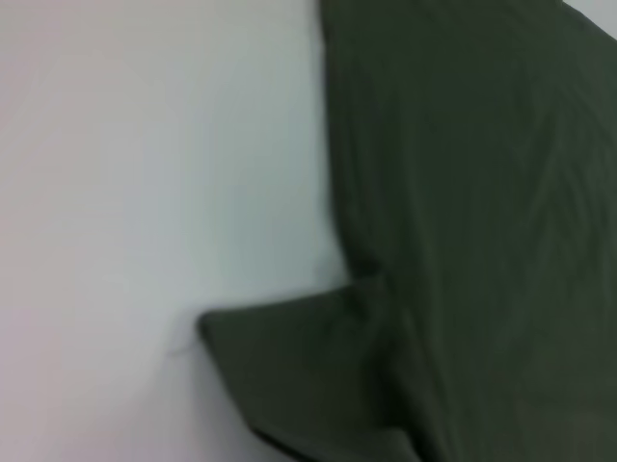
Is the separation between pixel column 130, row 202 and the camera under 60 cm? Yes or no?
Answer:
yes
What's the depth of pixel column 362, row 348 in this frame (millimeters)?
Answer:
Pixel column 362, row 348 sits about 281 mm away.
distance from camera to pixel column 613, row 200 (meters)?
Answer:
I'd say 0.510 m.
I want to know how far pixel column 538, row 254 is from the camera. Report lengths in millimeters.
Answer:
Its depth is about 404 mm.
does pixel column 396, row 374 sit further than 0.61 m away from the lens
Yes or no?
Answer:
no
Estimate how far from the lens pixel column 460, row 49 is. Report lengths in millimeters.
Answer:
The camera is 464 mm from pixel column 460, row 49.
